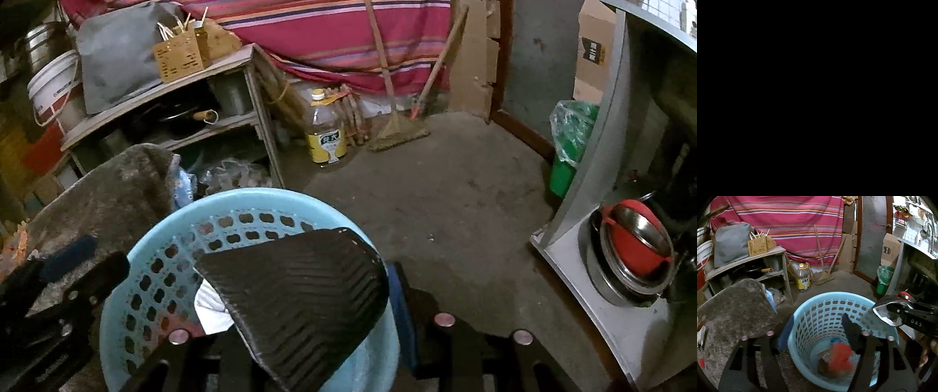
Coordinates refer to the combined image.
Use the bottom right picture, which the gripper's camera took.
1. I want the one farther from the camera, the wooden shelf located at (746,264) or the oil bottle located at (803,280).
the oil bottle
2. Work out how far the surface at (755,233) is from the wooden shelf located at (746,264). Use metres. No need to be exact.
0.37 m
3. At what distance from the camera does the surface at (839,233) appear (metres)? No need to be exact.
1.24 m
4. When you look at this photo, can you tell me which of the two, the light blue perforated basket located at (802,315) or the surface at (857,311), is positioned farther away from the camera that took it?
the surface at (857,311)
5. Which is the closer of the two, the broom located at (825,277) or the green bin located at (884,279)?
the green bin
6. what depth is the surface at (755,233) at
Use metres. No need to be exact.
0.67 m
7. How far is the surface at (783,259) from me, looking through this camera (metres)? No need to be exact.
0.66 m
